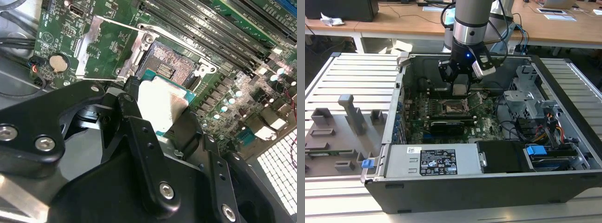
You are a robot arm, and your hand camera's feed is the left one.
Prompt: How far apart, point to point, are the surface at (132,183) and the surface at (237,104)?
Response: 21.7 centimetres

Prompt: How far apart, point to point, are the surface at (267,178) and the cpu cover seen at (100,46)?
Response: 25.3 centimetres

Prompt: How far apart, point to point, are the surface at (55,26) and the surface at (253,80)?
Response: 22.0 centimetres

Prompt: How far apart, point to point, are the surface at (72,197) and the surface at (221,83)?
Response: 21.1 centimetres

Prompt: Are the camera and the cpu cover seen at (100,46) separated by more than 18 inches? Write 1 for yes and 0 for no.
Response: 0

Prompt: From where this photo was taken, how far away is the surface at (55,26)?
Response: 19.1 centimetres

